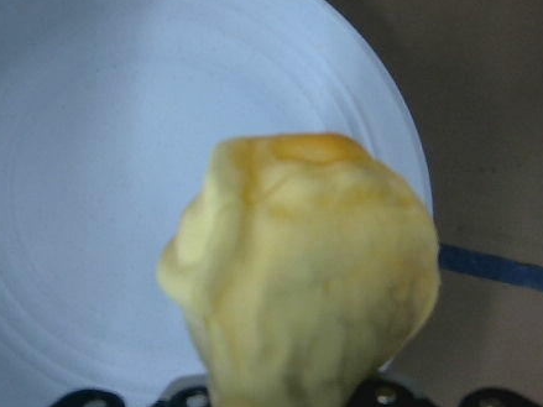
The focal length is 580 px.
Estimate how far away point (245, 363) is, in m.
0.115
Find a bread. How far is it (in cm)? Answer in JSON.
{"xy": [306, 277], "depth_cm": 12.1}
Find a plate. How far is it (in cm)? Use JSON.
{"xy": [34, 192], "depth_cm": 23.0}
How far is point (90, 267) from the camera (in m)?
0.235
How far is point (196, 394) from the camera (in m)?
0.116
